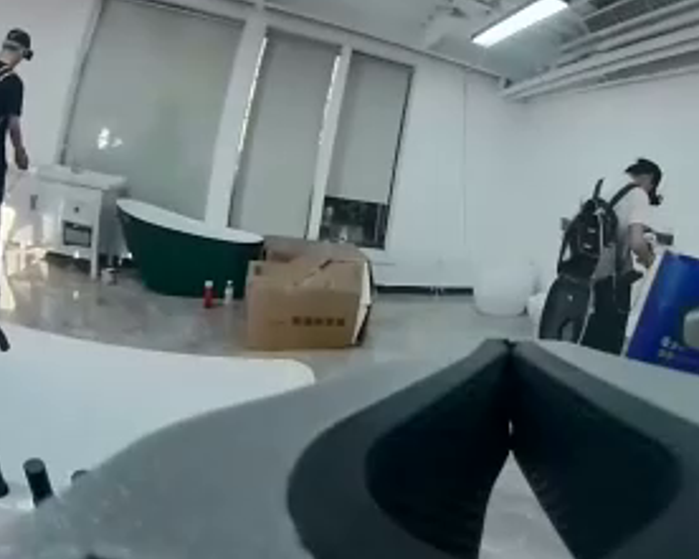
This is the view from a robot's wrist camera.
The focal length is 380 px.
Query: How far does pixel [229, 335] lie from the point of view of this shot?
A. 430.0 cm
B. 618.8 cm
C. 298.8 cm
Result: C.
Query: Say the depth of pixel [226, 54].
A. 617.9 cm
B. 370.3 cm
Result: B.
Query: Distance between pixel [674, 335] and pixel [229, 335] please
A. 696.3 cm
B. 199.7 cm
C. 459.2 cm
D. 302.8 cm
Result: D.
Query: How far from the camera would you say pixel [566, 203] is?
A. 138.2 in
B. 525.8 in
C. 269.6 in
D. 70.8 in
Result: A.
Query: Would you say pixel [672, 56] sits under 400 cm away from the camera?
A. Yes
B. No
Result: A.
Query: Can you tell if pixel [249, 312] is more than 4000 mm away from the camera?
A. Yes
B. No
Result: B.
